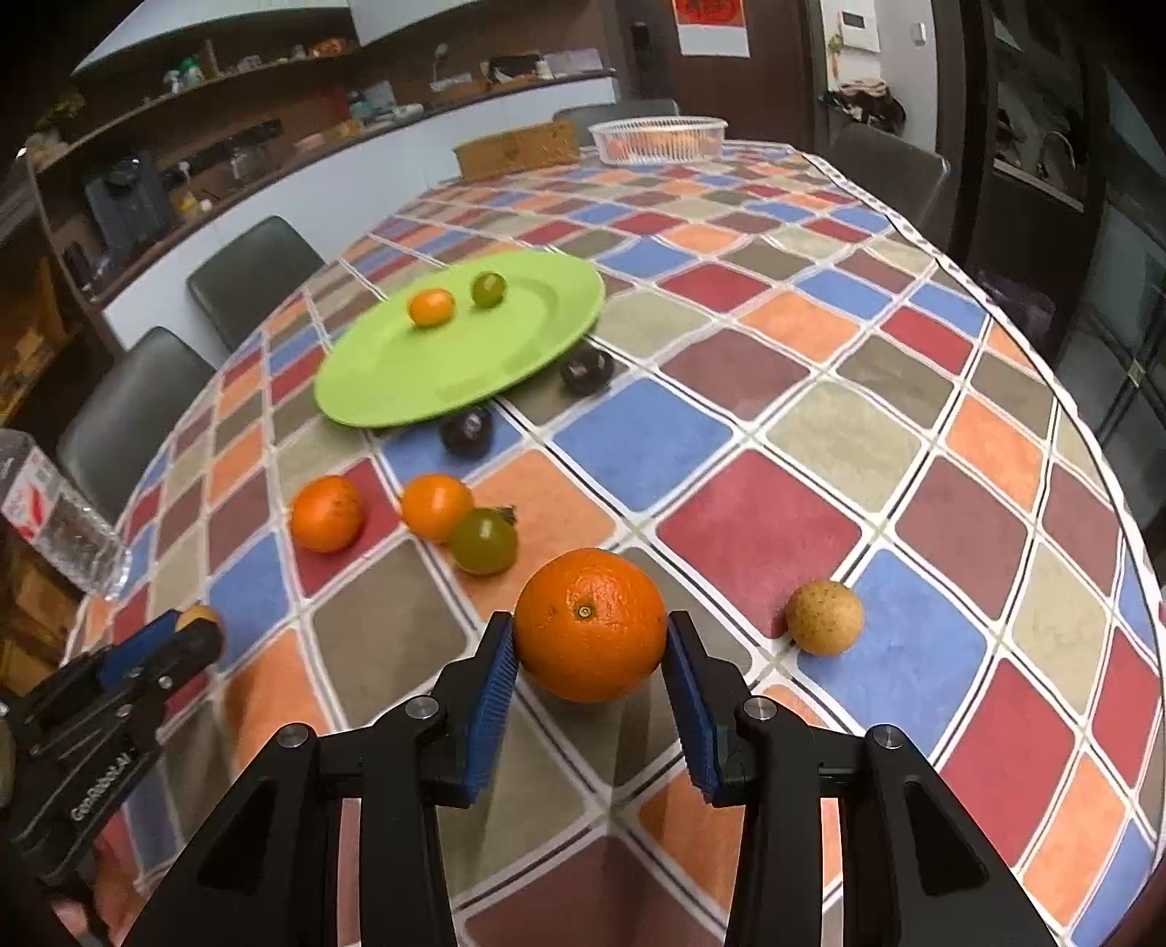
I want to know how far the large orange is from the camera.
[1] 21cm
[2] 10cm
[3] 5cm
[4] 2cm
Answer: 2
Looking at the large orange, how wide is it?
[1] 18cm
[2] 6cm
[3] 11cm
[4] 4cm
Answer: 4
